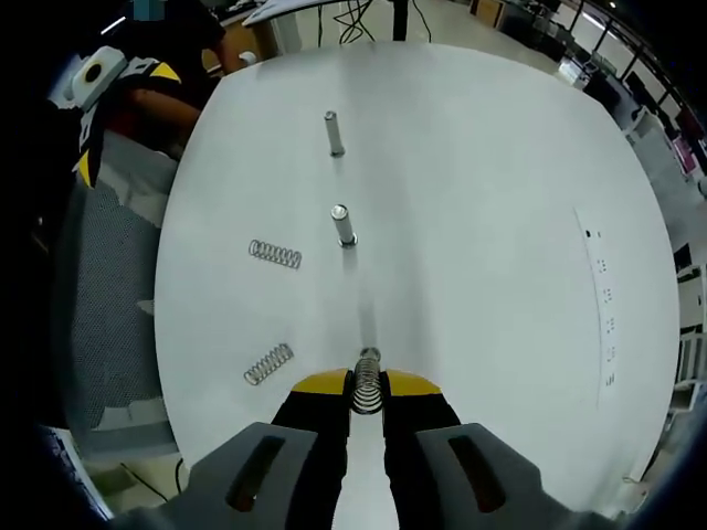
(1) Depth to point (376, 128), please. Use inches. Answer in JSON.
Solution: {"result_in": 9.7}
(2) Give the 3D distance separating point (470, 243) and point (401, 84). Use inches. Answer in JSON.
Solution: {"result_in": 10.5}
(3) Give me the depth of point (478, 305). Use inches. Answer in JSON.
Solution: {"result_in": 7.7}
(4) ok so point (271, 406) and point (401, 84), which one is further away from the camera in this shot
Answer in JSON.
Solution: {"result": "point (401, 84)"}
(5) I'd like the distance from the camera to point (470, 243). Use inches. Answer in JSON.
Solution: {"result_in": 8.2}
